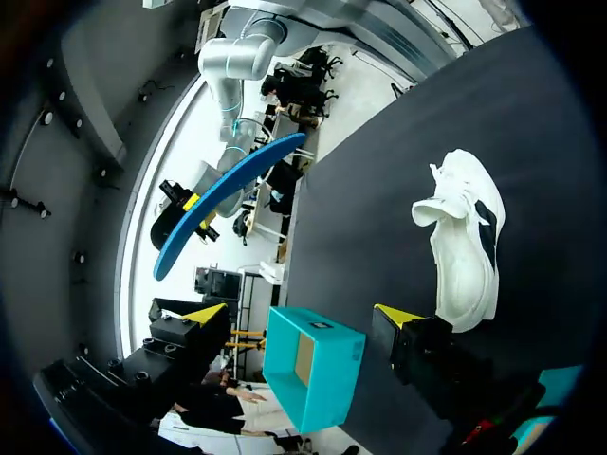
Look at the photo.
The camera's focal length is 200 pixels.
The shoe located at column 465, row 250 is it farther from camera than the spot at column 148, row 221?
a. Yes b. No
b

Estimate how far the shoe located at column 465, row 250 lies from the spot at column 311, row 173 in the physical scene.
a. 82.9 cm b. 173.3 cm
a

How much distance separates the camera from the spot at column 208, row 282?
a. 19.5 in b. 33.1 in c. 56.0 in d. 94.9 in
d

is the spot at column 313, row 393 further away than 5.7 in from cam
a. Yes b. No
a

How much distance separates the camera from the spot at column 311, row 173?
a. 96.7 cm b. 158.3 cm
a

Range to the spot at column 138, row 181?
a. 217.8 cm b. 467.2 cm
a

